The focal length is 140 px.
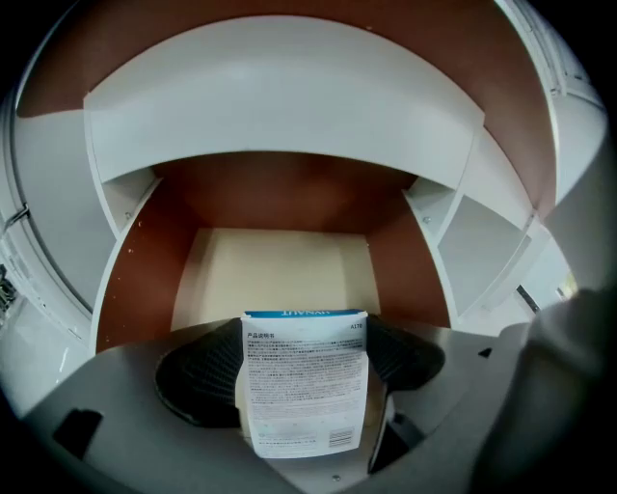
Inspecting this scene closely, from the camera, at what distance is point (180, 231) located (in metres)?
0.16

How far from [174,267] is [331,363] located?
211mm

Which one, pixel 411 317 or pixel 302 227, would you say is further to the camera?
pixel 302 227

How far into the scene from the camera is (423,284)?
4.44 inches

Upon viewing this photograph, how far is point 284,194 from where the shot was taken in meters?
0.16

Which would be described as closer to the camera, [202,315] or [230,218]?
[202,315]

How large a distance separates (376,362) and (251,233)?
0.21 meters

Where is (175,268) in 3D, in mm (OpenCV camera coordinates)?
(-175, 29, 154)

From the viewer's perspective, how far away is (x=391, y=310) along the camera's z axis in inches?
6.06

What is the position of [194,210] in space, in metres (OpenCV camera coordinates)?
(-0.153, -0.050, 0.166)

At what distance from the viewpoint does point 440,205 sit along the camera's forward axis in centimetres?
10.6

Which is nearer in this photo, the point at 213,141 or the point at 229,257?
the point at 213,141

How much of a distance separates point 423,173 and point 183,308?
272mm

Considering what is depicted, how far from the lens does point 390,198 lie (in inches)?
6.25

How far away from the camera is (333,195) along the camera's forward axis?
0.521ft

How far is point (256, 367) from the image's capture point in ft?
0.28

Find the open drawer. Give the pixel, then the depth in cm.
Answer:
(275, 271), 18.4 cm

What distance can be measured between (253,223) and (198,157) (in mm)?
108
